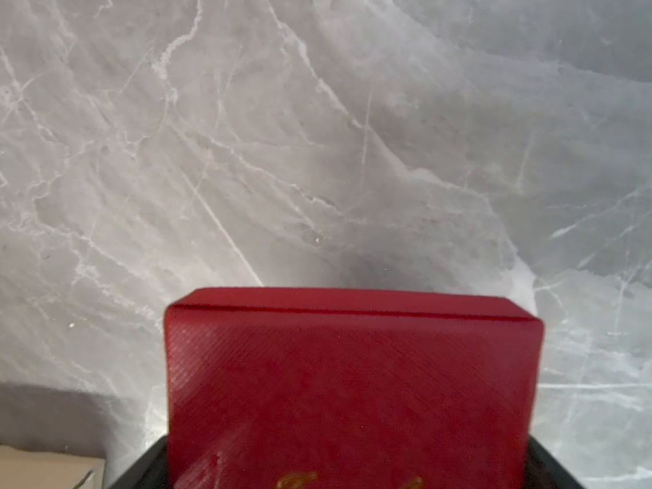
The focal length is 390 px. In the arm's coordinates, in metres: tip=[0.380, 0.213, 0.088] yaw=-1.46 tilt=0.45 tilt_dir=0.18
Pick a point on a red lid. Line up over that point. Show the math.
Red lid: pixel (352, 377)
Spot straight below the gripper: (347, 456)
Gap right in the image ≈ 0.002 m
Gap up in the image ≈ 0.023 m
Image right, in the arm's axes = (cos(yaw), sin(yaw)) = (cos(-1.46), sin(-1.46)) = (0.111, -0.994)
Image up, in the arm's axes = (-sin(yaw), cos(yaw)) = (0.994, 0.111)
Move = gap right * image right + gap up * image up = 0.002 * (0.111, -0.994) + 0.023 * (0.994, 0.111) = (0.023, 0.001) m
New position = tip + move = (0.380, 0.213) + (0.023, 0.001) = (0.403, 0.214) m
Length of the move = sqrt(0.023^2 + 0.001^2) = 0.023 m
Lined up already (within 0.02 m)? 0.023 >= 0.02, so no
